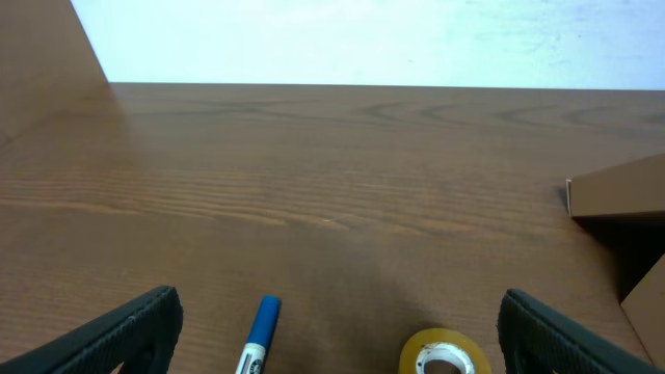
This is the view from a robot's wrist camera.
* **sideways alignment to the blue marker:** 51 mm to the left
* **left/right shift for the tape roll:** 70 mm to the right
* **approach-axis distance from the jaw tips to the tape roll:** 81 mm
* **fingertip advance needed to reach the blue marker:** 92 mm
